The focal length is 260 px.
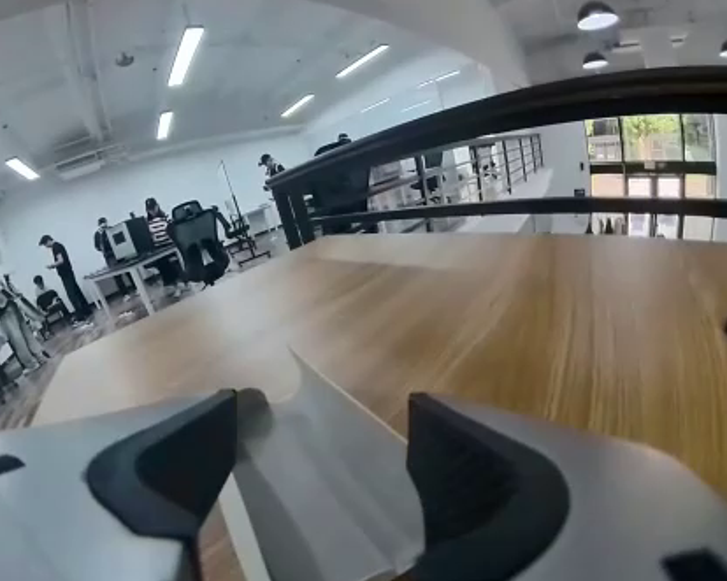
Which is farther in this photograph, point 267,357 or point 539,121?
point 539,121

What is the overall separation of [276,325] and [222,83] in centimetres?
588.0

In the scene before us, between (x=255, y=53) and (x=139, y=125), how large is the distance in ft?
9.32

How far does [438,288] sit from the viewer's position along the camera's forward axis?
1.171 feet

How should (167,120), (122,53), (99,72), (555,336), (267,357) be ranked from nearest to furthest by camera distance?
(555,336)
(267,357)
(122,53)
(99,72)
(167,120)

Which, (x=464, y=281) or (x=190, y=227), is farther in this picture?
(x=190, y=227)

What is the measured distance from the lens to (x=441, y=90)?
4.21 meters

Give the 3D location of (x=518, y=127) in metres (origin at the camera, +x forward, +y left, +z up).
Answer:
(0.466, -0.337, 0.327)

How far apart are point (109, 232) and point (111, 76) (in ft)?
8.20

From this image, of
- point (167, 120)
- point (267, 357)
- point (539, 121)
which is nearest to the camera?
point (267, 357)

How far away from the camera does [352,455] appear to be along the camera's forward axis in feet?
0.54

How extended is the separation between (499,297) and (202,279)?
2719 mm

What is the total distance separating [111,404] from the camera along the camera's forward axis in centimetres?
22.7

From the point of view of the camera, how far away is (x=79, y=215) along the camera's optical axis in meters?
3.28

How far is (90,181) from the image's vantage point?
10.867ft

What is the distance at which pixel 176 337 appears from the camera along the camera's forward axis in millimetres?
377

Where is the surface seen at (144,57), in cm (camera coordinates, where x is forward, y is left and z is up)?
(207.5, 295.1, 330.8)

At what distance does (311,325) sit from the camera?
34.0 centimetres

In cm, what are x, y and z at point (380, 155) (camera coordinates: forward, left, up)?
(71.9, -5.8, 39.3)

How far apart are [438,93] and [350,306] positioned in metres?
5.55

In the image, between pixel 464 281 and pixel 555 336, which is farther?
pixel 464 281

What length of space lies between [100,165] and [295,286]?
6278 millimetres

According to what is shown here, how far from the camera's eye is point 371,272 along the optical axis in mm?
465
